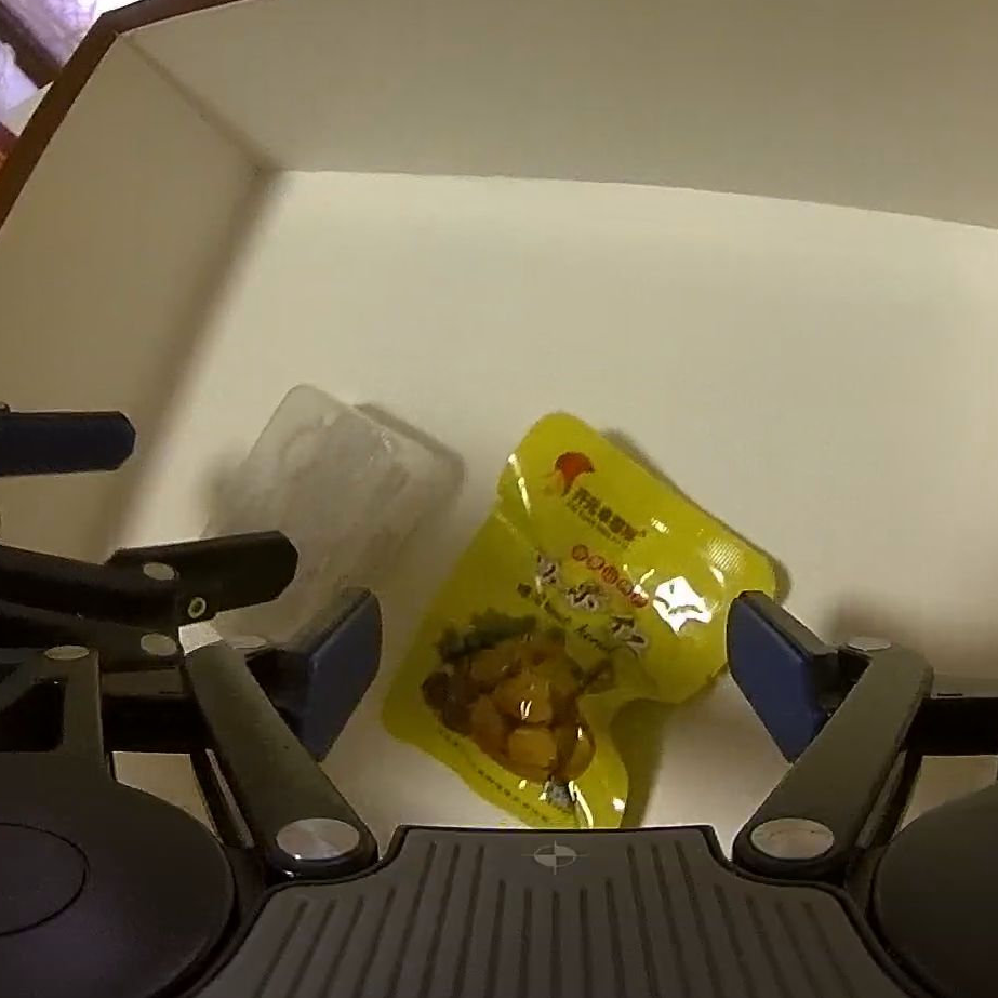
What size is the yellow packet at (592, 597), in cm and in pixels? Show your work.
Physical size ≈ 10.0 cm
Endpoints: (469, 785), (667, 484)
Size in the image = sqrt((667 - 469)^2 + (785 - 484)^2) = 360 px
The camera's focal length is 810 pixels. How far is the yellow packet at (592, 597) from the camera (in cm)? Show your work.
Distance from the camera = focal length * physical size / size in the image = 810 * 10.0 / 360 = 22.5 cm
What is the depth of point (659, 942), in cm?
4.6
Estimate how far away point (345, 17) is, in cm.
22.1
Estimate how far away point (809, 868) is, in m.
0.05
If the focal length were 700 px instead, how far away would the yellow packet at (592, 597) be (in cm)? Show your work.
Distance from the camera = focal length * physical size / size in the image = 700 * 10.0 / 360 = 19.4 cm
